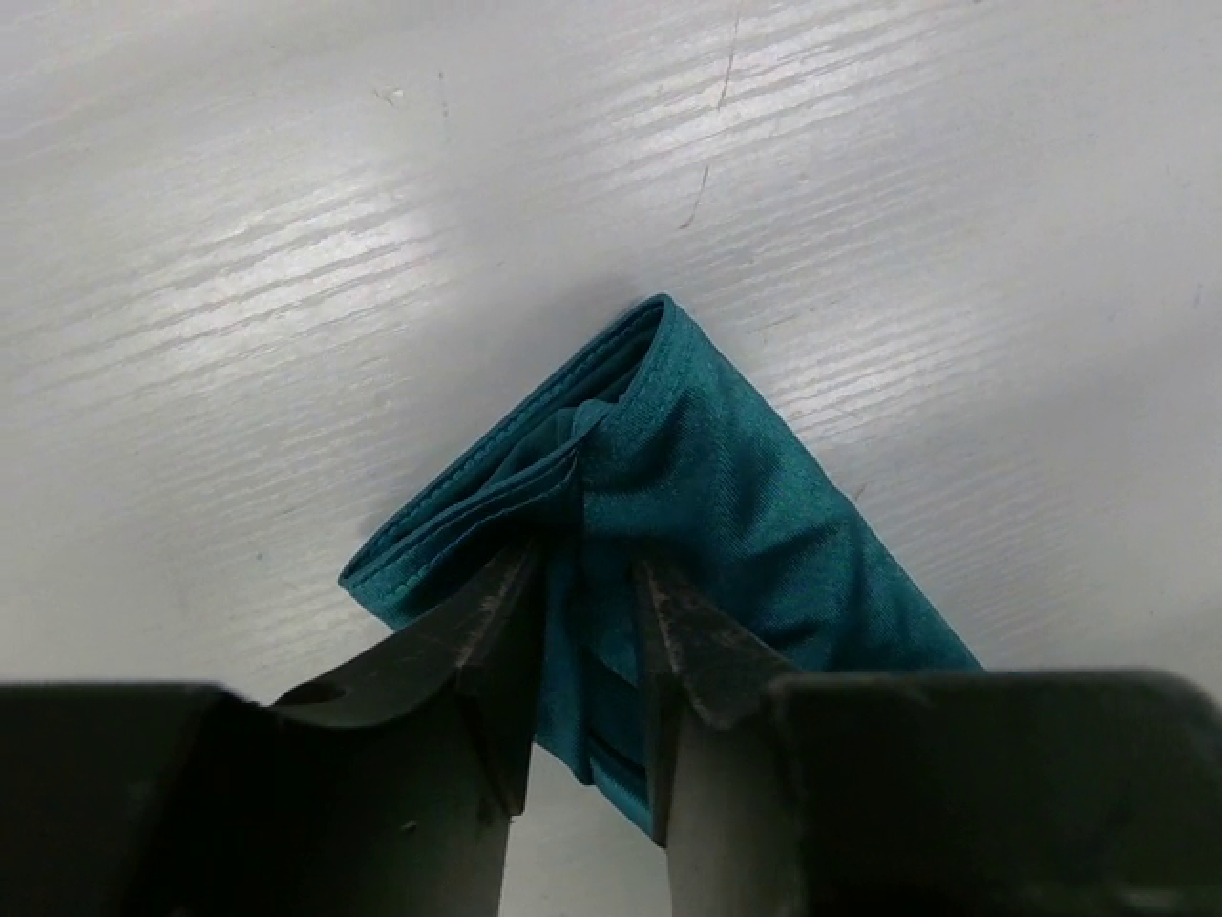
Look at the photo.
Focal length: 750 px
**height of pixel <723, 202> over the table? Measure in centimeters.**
0.0

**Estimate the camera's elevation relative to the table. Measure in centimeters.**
14.8

